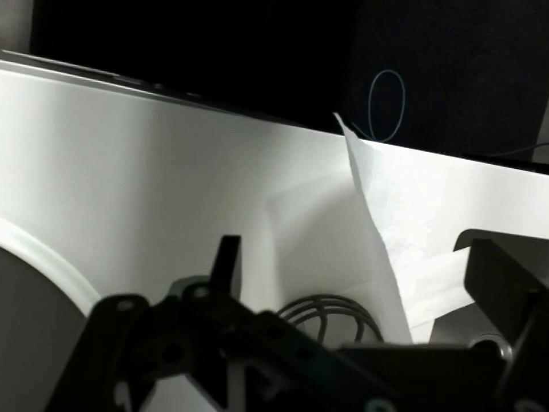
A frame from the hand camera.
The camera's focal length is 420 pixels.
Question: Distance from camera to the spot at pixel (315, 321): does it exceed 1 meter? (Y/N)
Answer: N.

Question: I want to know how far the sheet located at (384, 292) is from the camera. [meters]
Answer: Depth: 0.491 meters.

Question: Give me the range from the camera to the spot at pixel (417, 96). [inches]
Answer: I'd estimate 53.2 inches.

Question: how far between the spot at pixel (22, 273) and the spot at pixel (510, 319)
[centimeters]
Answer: roughly 39.3 centimeters

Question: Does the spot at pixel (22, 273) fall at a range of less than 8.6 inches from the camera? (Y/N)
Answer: N.

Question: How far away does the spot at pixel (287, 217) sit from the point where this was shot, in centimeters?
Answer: 45.4 centimeters, roughly.

